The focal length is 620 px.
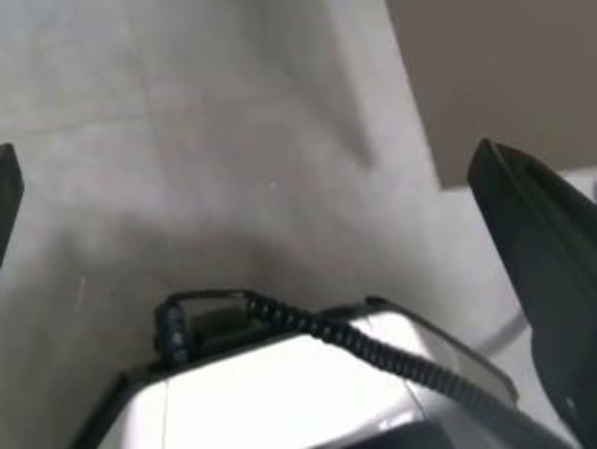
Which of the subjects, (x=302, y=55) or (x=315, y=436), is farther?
(x=302, y=55)

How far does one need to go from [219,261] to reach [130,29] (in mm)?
294

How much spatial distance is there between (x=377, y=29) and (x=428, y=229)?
0.268m

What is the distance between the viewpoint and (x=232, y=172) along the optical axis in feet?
2.403

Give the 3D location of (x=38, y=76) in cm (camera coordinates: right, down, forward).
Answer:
(-29.5, -16.8, 64.9)

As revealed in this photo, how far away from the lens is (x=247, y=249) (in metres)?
0.740

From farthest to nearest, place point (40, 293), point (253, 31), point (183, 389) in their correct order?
point (253, 31) > point (40, 293) > point (183, 389)

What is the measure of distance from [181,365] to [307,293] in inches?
11.16

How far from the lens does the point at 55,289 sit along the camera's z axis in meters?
0.655

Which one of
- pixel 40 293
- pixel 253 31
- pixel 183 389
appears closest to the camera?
pixel 183 389

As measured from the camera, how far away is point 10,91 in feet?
2.092

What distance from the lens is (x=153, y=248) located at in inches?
27.44

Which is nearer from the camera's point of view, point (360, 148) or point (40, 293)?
point (40, 293)

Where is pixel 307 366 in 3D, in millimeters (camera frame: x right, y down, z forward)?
(5, 118, 525)

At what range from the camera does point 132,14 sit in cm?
69.1

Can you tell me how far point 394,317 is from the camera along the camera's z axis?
571mm

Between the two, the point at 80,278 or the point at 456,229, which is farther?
the point at 456,229

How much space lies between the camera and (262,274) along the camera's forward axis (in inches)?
29.40

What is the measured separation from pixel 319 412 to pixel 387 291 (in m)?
0.305

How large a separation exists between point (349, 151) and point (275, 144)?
0.098 metres

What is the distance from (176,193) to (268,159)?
0.401 feet

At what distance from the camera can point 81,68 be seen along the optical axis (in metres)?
0.668

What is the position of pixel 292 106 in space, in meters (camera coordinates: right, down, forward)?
(-0.010, -0.148, 0.764)
